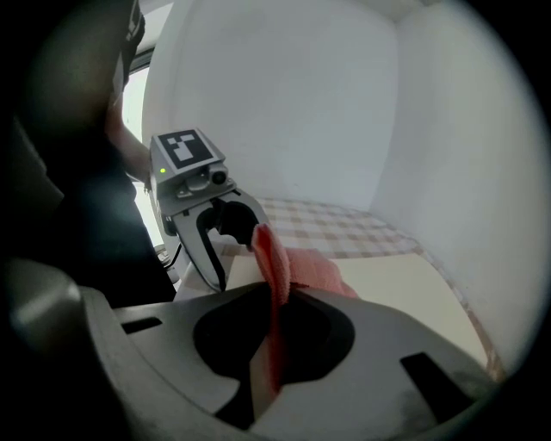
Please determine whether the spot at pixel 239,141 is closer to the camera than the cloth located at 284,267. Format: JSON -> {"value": false}
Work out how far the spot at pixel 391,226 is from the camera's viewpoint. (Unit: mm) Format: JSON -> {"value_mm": 440}
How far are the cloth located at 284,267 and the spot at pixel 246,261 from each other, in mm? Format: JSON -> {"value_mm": 66}
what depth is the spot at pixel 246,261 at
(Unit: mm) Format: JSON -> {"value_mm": 147}
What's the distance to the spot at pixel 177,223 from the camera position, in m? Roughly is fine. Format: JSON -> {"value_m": 0.12}
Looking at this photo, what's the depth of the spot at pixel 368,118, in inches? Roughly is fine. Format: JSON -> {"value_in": 17}
